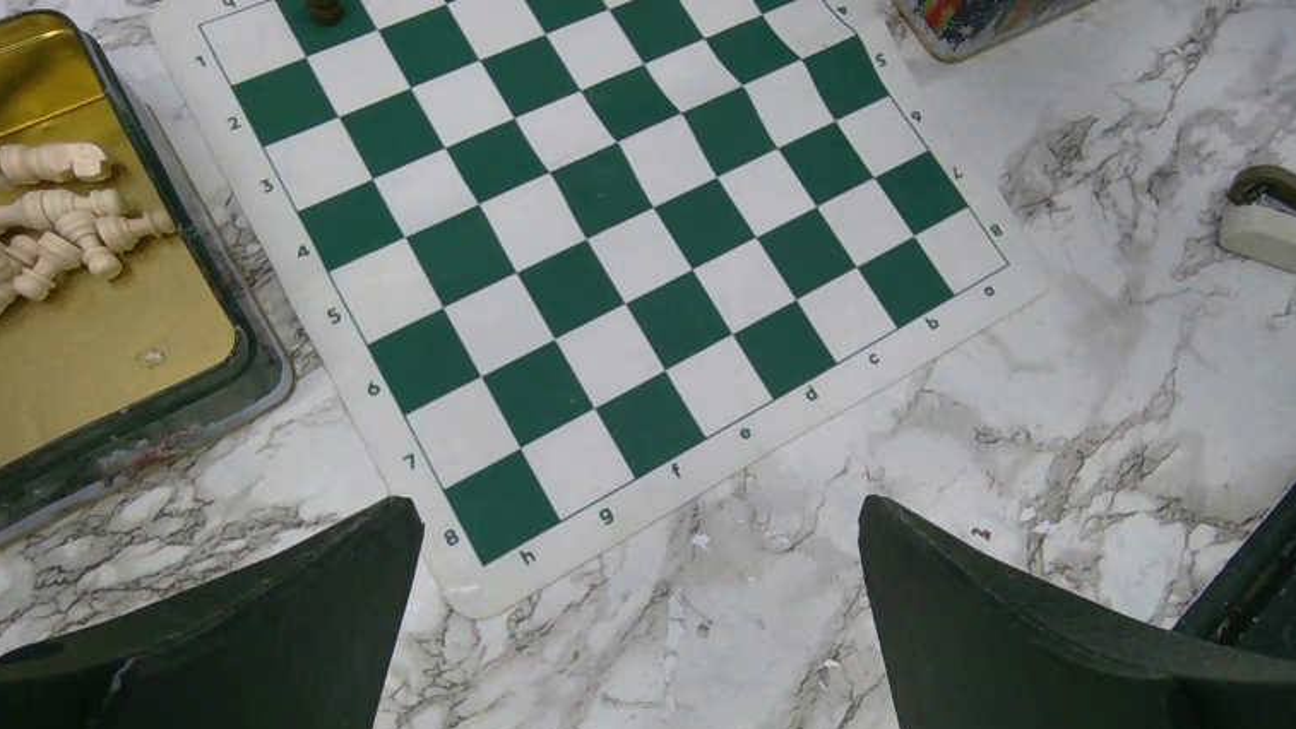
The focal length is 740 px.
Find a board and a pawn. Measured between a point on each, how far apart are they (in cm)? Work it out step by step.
Board: at (632, 226), depth ≈ 35.7 cm
Pawn: at (77, 221), depth ≈ 30.8 cm
Gap in the image plane ≈ 23.1 cm
Depth gap = 35.7 − 30.8 = 4.9 cm
Total distance = √(gap in the image plane² + depth gap²) = √(23.1² + 4.9²) = 23.6 cm
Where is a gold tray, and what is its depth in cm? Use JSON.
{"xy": [83, 351], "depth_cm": 30.9}
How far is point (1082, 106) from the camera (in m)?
0.413
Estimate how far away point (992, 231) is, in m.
0.383
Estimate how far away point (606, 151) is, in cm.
36.5
